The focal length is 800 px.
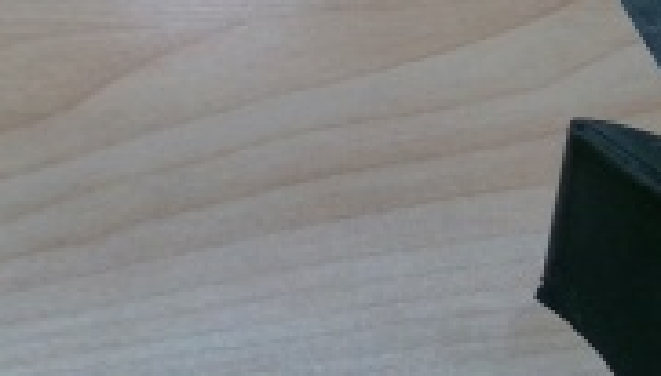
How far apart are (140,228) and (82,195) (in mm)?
14

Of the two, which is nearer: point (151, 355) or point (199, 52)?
point (151, 355)

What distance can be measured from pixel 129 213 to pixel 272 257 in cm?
2.9

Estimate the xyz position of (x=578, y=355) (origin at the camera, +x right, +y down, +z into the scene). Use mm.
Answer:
(41, 28, 149)

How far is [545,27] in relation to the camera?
18.9 centimetres

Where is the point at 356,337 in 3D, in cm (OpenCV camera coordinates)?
(0.4, 2.6, 14.5)

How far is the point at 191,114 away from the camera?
0.165 meters

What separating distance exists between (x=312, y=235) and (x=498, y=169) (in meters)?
0.041

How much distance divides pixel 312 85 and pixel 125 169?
4.4 centimetres

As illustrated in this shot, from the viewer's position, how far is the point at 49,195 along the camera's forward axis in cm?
15.1

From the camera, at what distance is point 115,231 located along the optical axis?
0.487ft

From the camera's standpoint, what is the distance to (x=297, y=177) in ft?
0.526

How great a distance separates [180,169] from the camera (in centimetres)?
15.7

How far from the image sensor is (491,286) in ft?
0.504

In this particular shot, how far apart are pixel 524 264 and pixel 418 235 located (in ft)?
0.064

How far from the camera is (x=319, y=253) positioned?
152 mm

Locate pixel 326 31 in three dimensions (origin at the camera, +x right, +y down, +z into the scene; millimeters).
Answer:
(-1, -36, 181)

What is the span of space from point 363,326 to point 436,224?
1.02 inches

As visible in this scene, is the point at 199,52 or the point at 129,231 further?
the point at 199,52

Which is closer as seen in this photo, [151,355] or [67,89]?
[151,355]

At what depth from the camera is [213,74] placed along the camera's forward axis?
17.1 centimetres
